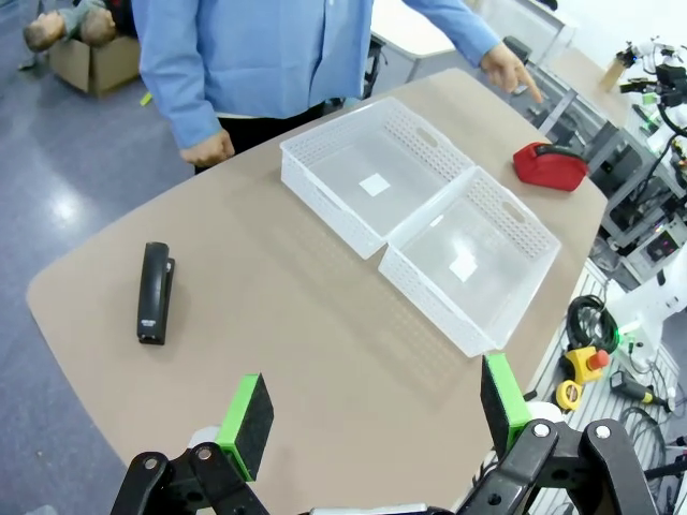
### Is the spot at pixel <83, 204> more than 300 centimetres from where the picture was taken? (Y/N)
N

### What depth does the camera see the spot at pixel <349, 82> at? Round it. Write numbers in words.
seventy-seven centimetres

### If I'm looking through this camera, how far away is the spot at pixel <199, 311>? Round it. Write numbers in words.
forty-seven centimetres

